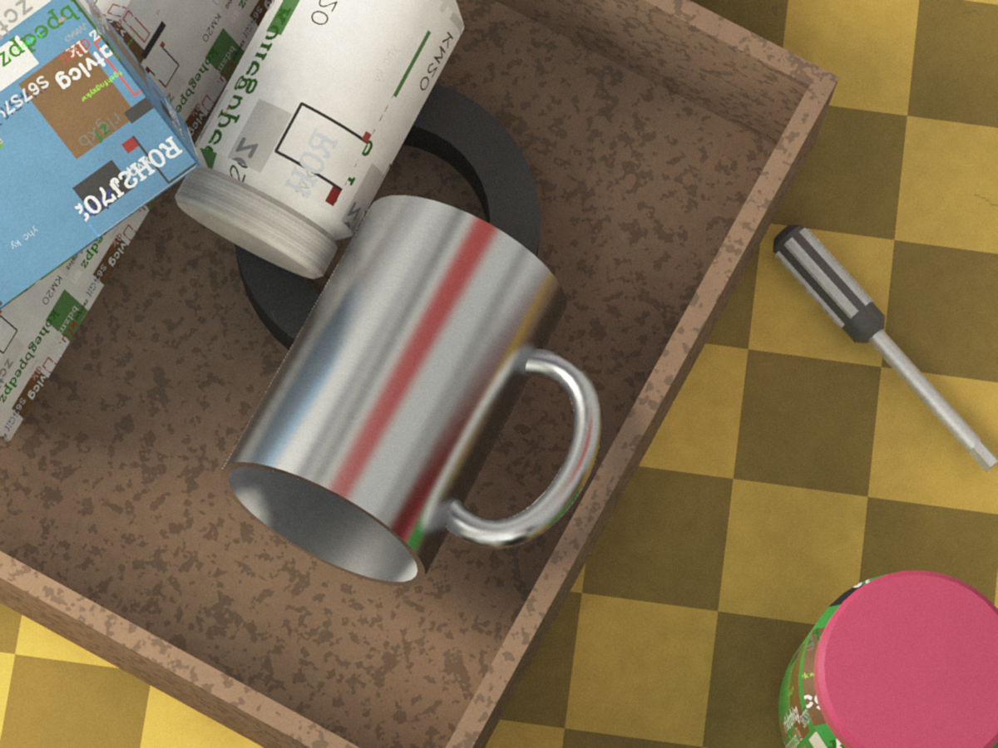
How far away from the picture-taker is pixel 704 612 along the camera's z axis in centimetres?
113.6

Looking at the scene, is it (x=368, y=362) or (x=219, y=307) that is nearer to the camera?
(x=368, y=362)

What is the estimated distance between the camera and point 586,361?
1155 mm

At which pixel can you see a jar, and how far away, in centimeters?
(315, 123), 108.0 centimeters

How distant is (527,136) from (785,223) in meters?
0.103

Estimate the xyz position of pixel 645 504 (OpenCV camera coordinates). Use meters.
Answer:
(0.054, 0.048, 1.146)

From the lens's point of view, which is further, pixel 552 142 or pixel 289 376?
pixel 552 142

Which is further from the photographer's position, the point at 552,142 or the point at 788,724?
the point at 552,142

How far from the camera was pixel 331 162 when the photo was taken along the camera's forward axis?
3.554 ft

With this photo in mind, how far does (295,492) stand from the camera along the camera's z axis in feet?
3.592

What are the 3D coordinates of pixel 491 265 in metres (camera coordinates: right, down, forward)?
(-0.003, -0.037, 1.058)

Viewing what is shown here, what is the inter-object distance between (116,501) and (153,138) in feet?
0.547

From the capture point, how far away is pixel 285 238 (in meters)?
1.082

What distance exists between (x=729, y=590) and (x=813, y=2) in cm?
23.3

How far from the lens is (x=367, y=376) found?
1.038 m

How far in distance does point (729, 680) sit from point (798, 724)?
59 mm

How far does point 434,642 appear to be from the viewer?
112.6 cm

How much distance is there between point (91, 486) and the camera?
3.733 feet

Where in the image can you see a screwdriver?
(867, 326)
